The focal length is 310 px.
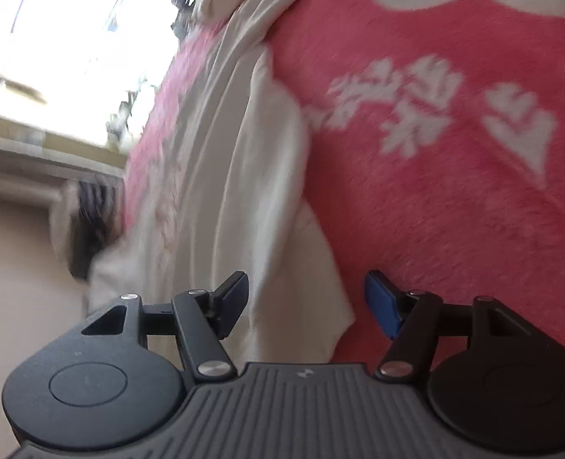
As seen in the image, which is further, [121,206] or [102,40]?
[102,40]

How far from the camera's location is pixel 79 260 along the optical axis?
76.5 cm

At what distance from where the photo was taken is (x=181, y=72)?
0.604m

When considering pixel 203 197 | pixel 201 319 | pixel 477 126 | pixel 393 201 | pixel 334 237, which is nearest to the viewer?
pixel 201 319

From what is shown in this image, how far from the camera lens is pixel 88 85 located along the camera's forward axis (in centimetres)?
251.1

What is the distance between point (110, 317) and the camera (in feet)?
0.257

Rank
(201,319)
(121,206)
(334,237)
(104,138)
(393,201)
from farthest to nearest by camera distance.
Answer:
(104,138) → (121,206) → (334,237) → (393,201) → (201,319)

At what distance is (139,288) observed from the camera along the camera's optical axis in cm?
48.6

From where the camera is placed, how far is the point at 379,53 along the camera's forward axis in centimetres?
16.0

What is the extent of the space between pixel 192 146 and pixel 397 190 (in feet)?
0.988

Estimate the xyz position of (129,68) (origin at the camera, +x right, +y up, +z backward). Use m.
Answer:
(-1.696, 1.693, -2.728)

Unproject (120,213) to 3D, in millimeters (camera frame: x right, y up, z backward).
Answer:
(-477, 40, -821)

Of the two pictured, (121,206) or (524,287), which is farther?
(121,206)

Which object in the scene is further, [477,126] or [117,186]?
[117,186]

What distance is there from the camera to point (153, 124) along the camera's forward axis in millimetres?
694

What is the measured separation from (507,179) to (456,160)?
26 mm

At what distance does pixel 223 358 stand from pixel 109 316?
40mm

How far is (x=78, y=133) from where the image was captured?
78.00 inches

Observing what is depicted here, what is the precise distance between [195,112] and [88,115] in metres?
2.558

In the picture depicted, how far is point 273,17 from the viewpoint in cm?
27.8

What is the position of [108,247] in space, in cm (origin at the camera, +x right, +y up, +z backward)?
(-49.2, -5.7, -77.3)

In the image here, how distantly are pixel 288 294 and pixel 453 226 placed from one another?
79mm
